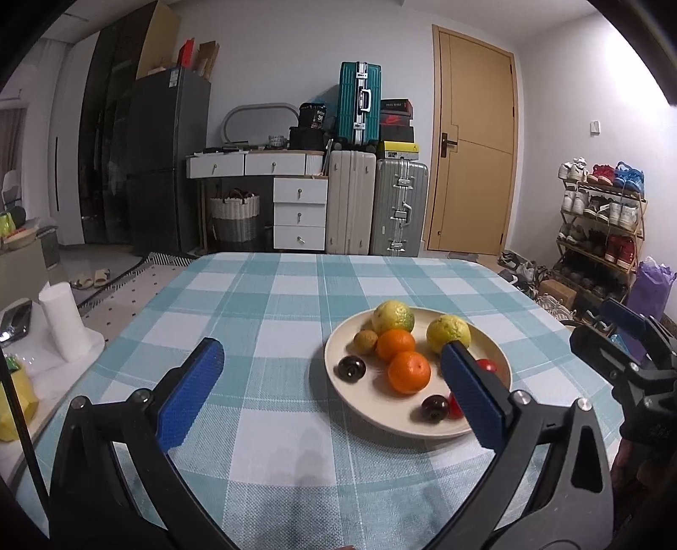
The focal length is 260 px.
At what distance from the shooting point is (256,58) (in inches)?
64.20

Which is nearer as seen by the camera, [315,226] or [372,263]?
[372,263]

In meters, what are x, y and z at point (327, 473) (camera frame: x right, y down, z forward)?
(-0.003, 0.151, 0.144)

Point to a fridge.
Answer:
[163,165]

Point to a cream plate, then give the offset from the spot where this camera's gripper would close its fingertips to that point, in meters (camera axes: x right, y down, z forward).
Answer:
(381, 411), offset (0.044, 0.093, 0.068)

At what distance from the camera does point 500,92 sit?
5.574 feet

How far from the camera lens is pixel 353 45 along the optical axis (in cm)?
161.1

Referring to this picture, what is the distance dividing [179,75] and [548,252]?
126.57 inches

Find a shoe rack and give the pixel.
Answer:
[601,223]

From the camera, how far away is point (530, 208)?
6.152ft

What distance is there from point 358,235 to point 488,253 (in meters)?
1.527

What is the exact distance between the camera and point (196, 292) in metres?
0.383

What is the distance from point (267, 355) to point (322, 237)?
149.5cm

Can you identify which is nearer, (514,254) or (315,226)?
(315,226)

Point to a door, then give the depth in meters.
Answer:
(474, 143), 1.913 meters

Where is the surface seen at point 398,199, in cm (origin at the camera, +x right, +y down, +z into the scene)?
(42.9, -42.5, 160.6)

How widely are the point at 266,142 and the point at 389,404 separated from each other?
205.9 cm

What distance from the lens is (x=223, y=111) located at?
1.788 meters

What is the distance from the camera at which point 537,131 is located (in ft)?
5.326

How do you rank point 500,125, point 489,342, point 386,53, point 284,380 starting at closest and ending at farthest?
point 284,380 → point 489,342 → point 386,53 → point 500,125

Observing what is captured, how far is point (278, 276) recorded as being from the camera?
1.541ft
